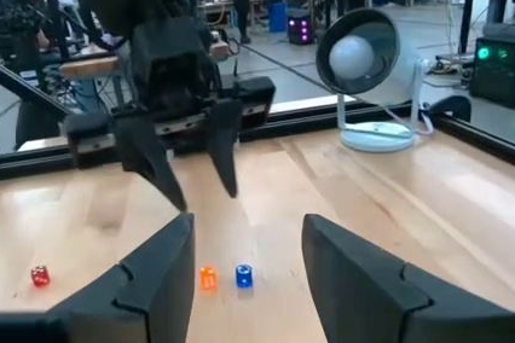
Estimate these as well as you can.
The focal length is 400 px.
(1) Which side edge of the image, right or left, would the small die at pixel 40,275 reach first if pushed sideways along the shortest route out?
Solution: left
(2) To centre the small die at pixel 40,275, which direction would be counterproductive to pan, left or right?
Solution: right
